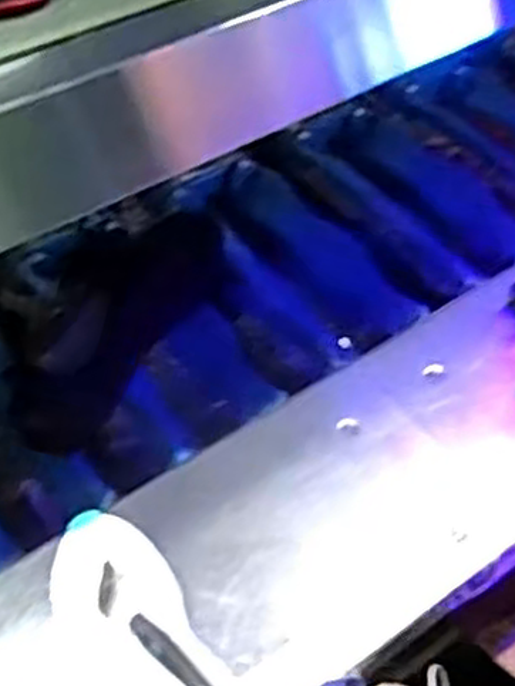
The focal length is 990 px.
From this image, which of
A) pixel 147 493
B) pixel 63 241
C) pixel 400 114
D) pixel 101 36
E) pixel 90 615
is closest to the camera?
pixel 101 36

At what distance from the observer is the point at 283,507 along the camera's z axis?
2.883ft

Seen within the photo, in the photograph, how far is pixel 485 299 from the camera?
100.5cm

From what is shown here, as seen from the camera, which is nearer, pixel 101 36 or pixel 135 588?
pixel 101 36

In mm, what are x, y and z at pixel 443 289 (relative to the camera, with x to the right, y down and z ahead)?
(223, -64, 1176)

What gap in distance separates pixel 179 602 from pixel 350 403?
26.4cm

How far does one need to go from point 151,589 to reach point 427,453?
282 millimetres

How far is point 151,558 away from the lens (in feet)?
2.595

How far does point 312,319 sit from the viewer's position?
116.8 centimetres

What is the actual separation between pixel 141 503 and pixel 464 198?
2.108 feet

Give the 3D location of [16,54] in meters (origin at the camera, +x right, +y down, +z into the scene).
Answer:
(-0.143, -0.171, 0.592)

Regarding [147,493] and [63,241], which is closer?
[147,493]

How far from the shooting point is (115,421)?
1.072 metres

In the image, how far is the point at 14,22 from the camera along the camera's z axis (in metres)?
0.613

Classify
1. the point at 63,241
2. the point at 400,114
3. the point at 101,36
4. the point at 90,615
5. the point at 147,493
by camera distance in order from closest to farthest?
the point at 101,36 < the point at 90,615 < the point at 147,493 < the point at 63,241 < the point at 400,114

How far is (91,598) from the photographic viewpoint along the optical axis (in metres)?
0.774

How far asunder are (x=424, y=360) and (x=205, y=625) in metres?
0.341

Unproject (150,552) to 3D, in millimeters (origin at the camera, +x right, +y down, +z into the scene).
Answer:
(-83, 163, 793)

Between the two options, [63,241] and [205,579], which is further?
[63,241]

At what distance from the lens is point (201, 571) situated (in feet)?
2.714

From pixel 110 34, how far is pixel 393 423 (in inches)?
18.24

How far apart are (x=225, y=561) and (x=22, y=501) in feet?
0.881

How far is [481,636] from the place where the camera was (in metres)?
0.912
